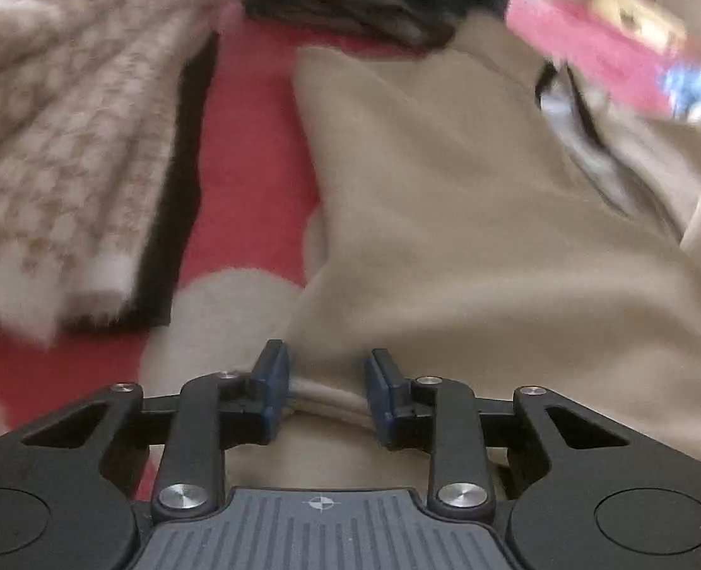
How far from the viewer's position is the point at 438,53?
31.8cm

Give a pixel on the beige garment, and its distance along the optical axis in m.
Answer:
[448,213], 0.193 m

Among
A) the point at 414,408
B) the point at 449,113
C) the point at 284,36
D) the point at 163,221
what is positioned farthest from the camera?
the point at 284,36

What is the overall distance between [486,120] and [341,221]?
152mm

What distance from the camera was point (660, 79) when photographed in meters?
0.63

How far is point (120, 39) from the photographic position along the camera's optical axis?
0.16 m

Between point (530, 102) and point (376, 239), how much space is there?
22.2cm

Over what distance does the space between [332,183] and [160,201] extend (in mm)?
76

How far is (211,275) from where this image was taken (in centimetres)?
18.1

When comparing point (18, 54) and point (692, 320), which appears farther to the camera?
point (692, 320)

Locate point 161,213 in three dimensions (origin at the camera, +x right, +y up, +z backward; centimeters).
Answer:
(-7.2, 2.7, -17.0)

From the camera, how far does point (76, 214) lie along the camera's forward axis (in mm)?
124

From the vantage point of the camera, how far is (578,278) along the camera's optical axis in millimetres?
181

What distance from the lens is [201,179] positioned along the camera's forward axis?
0.703 feet

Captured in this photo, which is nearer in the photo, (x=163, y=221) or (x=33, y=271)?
(x=33, y=271)

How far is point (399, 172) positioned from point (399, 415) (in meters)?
0.14

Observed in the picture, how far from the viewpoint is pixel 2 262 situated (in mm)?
106

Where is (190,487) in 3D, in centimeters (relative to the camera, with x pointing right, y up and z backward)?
(-2.4, -3.1, -6.4)
